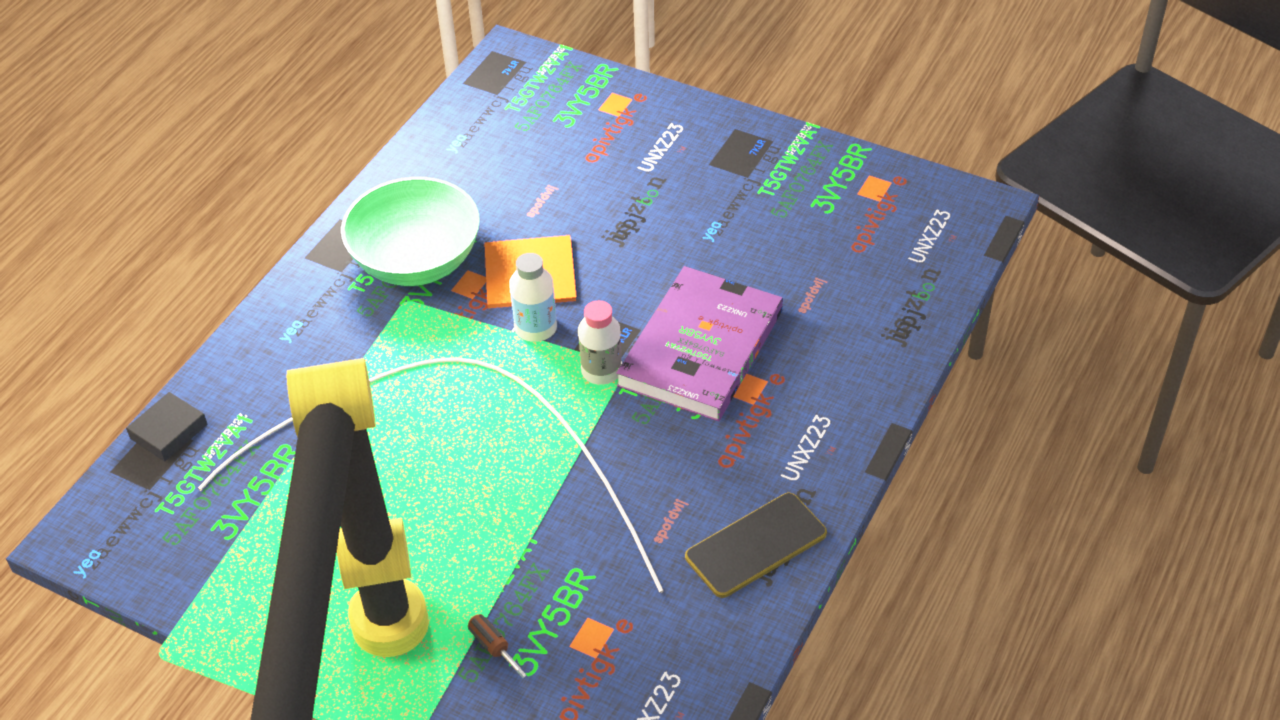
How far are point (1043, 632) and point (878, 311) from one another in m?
1.02

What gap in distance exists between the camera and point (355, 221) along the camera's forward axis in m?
2.07

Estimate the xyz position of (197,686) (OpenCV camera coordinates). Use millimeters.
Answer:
(-716, 528, 2790)

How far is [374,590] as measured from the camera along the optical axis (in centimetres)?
165.0

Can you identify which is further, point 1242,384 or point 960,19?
point 960,19

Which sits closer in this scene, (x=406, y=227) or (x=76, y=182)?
(x=406, y=227)

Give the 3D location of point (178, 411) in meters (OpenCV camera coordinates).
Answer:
(-0.511, 0.057, 1.907)

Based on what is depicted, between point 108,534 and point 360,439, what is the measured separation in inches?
20.01

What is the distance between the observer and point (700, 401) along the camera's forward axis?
1.89 metres

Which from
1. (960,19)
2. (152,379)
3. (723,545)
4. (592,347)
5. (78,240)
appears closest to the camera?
(723,545)

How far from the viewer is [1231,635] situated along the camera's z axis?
280.5 cm

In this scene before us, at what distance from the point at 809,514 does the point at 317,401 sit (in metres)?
0.62

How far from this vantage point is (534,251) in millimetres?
2079

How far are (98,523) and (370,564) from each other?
39.1 centimetres

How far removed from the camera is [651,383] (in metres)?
1.91

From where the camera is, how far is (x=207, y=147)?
3665mm

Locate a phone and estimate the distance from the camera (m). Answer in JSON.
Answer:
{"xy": [755, 544], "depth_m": 1.784}

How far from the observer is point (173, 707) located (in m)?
2.77
